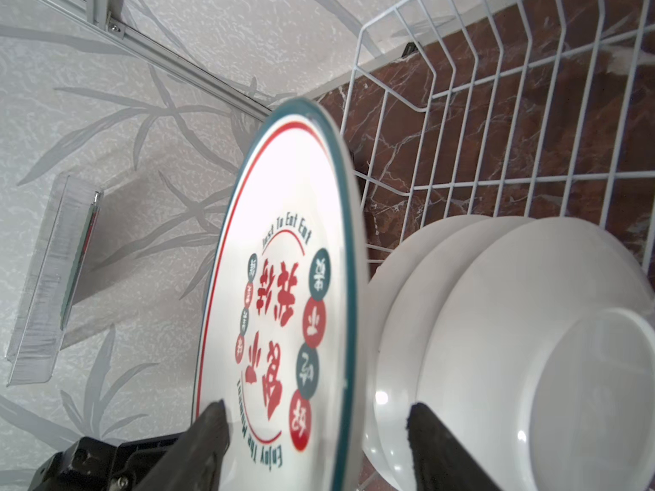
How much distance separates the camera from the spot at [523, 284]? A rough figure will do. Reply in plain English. It's about 148mm away.
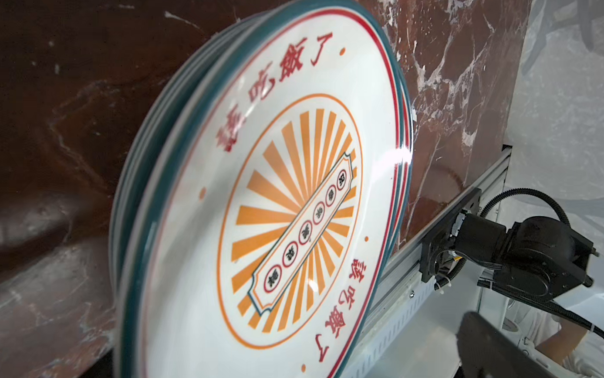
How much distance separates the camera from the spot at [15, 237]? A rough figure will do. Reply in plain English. It's about 109mm away.
